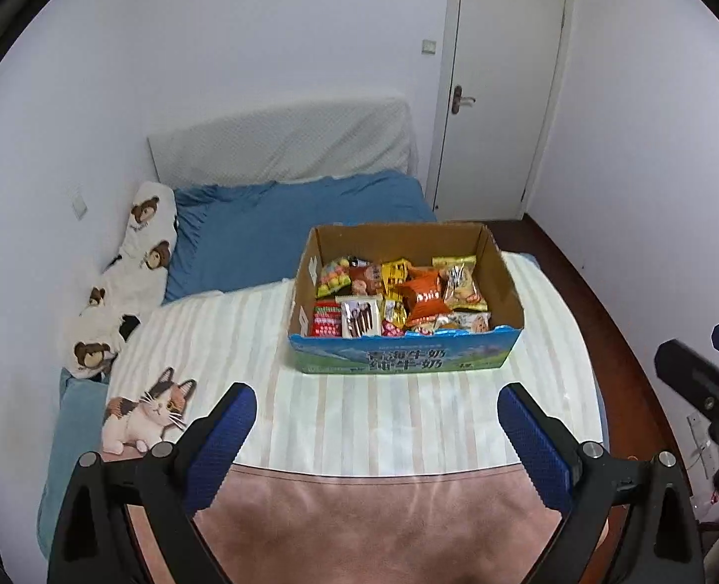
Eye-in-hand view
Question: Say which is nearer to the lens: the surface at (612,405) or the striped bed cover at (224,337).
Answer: the striped bed cover at (224,337)

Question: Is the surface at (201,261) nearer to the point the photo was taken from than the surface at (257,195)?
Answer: yes

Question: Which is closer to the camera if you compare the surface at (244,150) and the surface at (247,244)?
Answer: the surface at (247,244)

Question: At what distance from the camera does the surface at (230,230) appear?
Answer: 131 cm

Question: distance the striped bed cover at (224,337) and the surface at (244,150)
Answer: 138 cm

